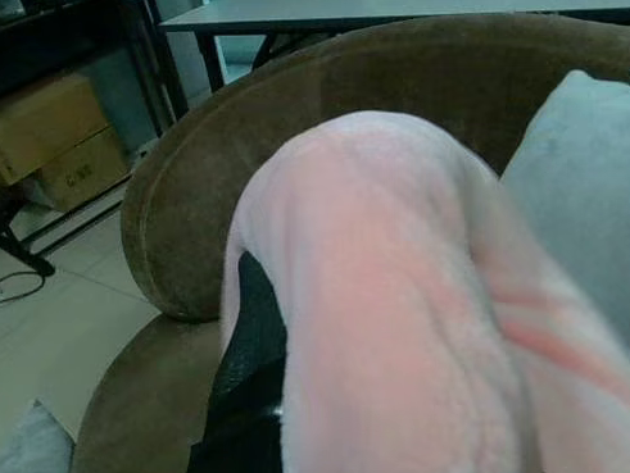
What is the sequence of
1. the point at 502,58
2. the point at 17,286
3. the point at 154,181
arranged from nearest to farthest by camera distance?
the point at 502,58 < the point at 154,181 < the point at 17,286

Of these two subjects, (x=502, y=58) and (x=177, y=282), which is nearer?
(x=502, y=58)

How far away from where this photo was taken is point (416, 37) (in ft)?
2.16

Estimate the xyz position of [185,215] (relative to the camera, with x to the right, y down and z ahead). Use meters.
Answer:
(-0.180, -0.028, 0.718)

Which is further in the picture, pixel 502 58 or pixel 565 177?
pixel 502 58

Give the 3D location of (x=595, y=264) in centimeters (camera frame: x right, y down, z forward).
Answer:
(17.5, 1.7, 32.9)

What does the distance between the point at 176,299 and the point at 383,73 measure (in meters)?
0.43

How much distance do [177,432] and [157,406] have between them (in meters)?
0.06

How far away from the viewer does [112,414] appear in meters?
0.67

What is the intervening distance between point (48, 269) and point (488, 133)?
1468mm

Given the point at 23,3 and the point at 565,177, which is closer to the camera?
the point at 565,177

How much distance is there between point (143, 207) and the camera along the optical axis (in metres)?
0.72

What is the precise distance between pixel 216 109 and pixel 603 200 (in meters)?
0.54

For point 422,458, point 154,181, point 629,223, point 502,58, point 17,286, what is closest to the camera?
point 422,458

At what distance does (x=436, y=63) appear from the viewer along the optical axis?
0.63 metres

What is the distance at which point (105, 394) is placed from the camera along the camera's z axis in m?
0.71

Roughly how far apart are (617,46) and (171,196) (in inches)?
21.83

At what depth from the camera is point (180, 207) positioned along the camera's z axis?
71.5 centimetres

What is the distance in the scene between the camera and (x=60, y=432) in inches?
28.46

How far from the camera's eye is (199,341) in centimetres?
75.0

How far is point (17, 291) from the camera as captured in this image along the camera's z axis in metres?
1.57

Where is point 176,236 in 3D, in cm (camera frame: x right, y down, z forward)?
(-19.4, 0.0, 72.2)

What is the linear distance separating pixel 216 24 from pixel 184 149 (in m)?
0.35
